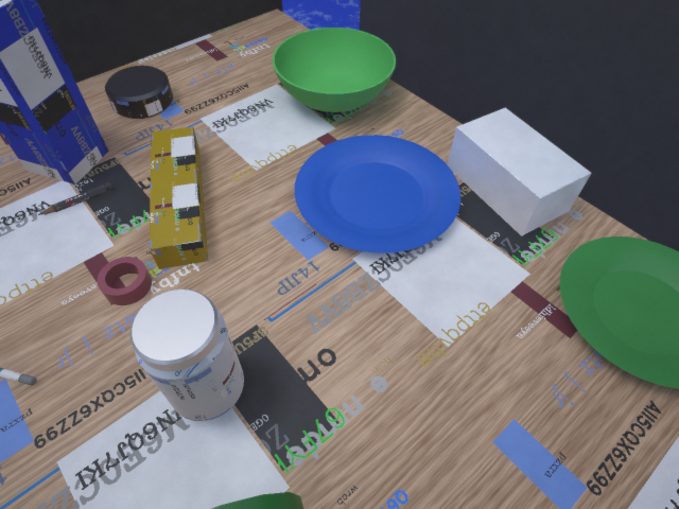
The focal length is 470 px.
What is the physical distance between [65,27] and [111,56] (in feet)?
0.245

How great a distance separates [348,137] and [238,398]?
378 millimetres

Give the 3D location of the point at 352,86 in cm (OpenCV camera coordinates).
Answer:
(2.0, -25.1, 70.3)

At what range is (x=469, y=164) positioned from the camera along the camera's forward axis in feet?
1.846

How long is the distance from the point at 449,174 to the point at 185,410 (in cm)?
39.4

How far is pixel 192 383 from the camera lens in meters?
0.338

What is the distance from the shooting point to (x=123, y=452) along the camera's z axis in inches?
15.24

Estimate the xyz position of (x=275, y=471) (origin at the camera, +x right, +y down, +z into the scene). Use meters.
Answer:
(-0.052, 0.175, 0.380)

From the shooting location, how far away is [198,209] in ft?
1.658

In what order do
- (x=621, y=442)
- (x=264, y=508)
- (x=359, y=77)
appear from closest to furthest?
(x=264, y=508), (x=621, y=442), (x=359, y=77)

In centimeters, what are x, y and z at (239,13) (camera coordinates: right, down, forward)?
(-17.3, -41.7, 81.2)

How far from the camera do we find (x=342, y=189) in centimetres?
57.1

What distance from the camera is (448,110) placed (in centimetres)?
97.3

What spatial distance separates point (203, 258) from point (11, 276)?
199 mm

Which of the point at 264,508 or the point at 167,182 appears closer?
the point at 264,508

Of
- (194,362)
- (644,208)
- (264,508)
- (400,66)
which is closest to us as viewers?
(264,508)

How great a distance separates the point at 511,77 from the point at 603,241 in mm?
425

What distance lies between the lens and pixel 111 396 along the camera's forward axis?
0.416 metres

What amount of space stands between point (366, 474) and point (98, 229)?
39.1cm

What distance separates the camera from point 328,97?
602mm

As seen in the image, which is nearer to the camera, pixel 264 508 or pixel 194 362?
pixel 264 508

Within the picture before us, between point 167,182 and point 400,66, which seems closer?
point 167,182

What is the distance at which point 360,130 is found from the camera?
0.646m
